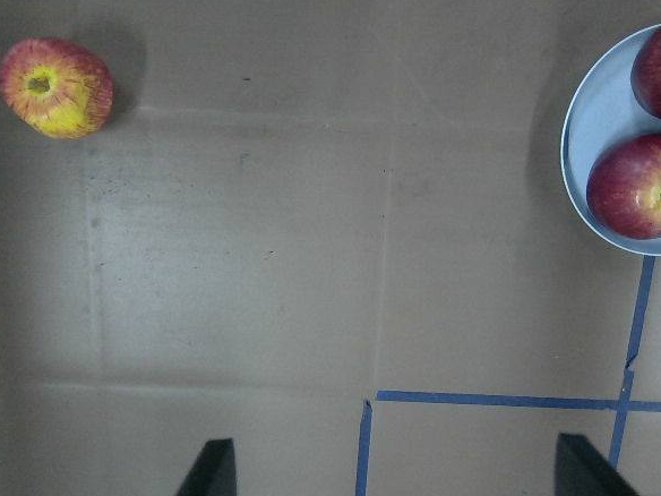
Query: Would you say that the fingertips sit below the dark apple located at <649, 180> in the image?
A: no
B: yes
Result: B: yes
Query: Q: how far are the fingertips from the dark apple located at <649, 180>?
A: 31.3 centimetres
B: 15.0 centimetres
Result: A: 31.3 centimetres
